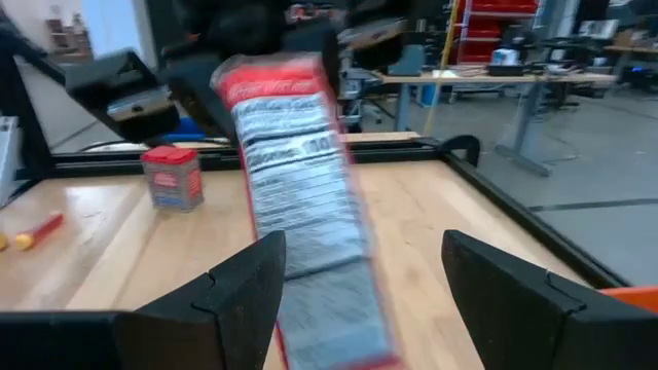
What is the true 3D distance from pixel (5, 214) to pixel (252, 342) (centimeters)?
about 58.4 cm
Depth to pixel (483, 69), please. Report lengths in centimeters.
about 246.3 cm
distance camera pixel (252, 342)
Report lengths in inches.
about 3.0 in
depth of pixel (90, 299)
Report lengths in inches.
about 12.8 in
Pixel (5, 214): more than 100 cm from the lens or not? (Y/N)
N
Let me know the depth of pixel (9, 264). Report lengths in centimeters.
about 36.9 cm
